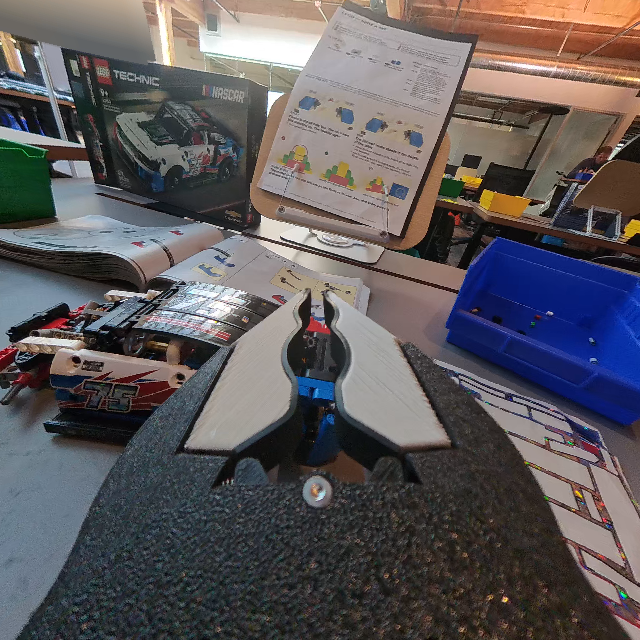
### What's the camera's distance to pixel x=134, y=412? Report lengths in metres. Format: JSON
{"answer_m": 0.175}

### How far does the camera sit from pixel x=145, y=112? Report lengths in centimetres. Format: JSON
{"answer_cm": 57.6}

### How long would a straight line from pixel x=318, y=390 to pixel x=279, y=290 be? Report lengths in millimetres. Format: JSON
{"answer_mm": 230}

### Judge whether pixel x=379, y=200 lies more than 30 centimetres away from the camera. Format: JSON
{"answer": true}

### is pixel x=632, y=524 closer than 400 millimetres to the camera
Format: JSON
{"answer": true}

